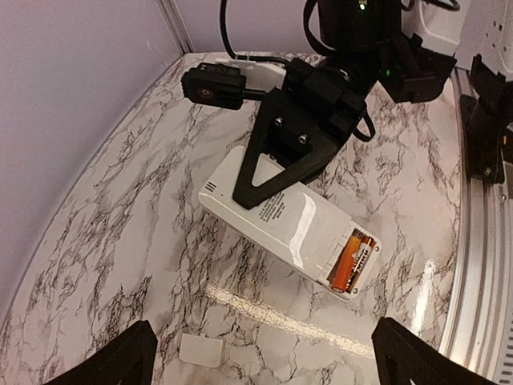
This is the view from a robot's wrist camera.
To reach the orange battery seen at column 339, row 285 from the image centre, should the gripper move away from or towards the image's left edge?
away from

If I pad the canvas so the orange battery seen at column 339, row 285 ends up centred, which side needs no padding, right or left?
left

